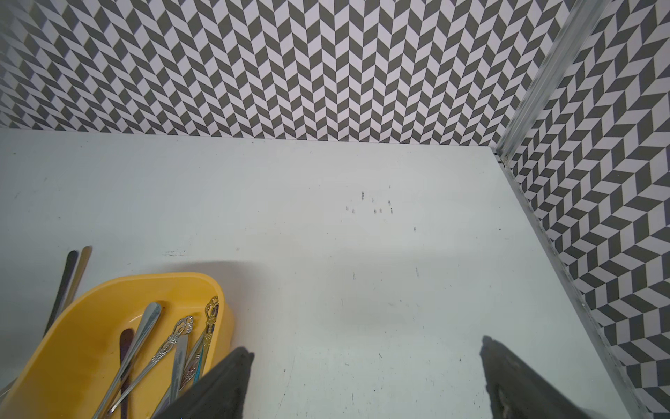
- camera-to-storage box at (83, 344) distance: 258 millimetres.
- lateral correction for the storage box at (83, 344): Left: 296 millimetres.
